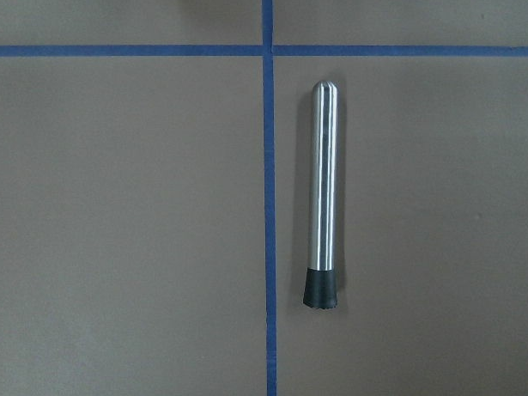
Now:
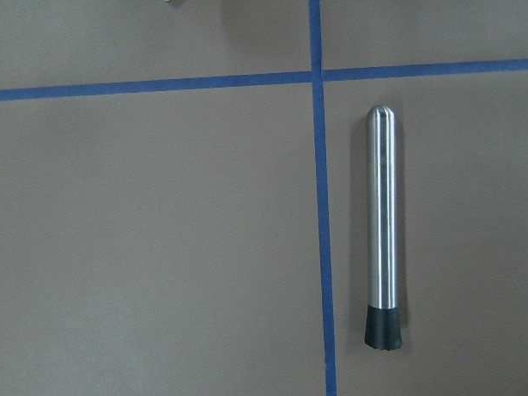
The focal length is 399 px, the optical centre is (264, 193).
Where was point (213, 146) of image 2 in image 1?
[165, 112]
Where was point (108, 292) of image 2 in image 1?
[57, 252]
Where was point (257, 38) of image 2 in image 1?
[211, 10]
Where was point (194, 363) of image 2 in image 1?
[140, 323]
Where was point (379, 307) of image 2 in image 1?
[317, 269]
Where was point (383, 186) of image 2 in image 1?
[325, 157]
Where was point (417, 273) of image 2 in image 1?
[354, 240]
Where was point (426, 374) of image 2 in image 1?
[359, 334]
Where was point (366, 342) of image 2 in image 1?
[304, 302]
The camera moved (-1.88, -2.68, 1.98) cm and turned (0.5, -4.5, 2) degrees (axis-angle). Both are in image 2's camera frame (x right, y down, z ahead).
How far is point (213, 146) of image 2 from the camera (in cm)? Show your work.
Same point in image 1: (165, 112)
Lens distortion: small
With the camera's turn undone = (165, 112) rotated by (-0.5, 4.5, -2) degrees = (195, 120)
Parallax in y = 120 − 146 = -26 px
Pixels from centre = 120 − 193 = -73 px
Depth = (focal length × move down − pixels from centre × move ahead) ÷ parallax = (399 × (-2.68) − (-73) × 1.98) ÷ (-26) = (-1069.32 − (-144.54)) ÷ (-26) = -924.78 ÷ (-26) = 35.6 cm
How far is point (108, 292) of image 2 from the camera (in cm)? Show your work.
Same point in image 1: (57, 252)
Lens distortion: small
With the camera's turn undone = (57, 252) rotated by (-0.5, 4.5, -2) degrees = (97, 260)
Parallax in y = 260 − 292 = -32 px
Pixels from centre = 260 − 193 = 67 px
Depth = (focal length × move down − pixels from centre × move ahead) ÷ parallax = (399 × (-2.68) − 67 × 1.98) ÷ (-32) = (-1069.32 − 132.66) ÷ (-32) = -1201.98 ÷ (-32) = 37.6 cm
